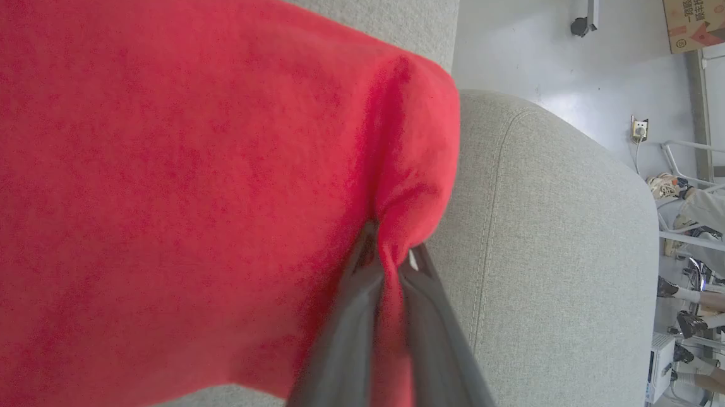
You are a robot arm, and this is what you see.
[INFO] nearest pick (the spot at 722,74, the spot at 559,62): the spot at 559,62
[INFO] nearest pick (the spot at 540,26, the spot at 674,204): the spot at 540,26
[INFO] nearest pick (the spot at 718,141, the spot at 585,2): the spot at 585,2
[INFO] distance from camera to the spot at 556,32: 1057 mm
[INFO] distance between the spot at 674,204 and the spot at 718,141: 889 mm
